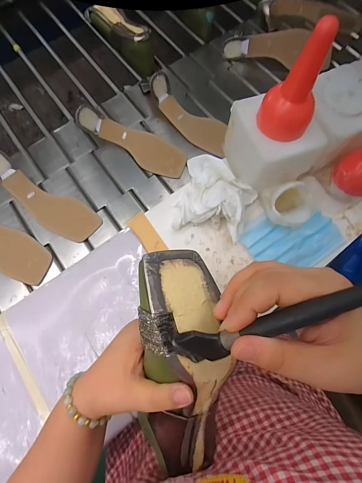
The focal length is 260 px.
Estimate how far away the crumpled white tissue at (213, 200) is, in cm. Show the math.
Edge pixels: (200, 155), (178, 229)
Physical size ≈ 13.0 cm
Size in pixels = sqrt((200 - 178)^2 + (229 - 155)^2) = 77 px
Depth = focal length * physical size / size in pixels = 260 * 13.0 / 77 = 43.9 cm
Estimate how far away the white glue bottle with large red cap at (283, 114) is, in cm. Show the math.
Edge pixels: (224, 139), (337, 29)
Physical size ≈ 21.7 cm
Size in pixels = sqrt((337 - 224)^2 + (139 - 29)^2) = 158 px
Depth = focal length * physical size / size in pixels = 260 * 21.7 / 158 = 35.7 cm
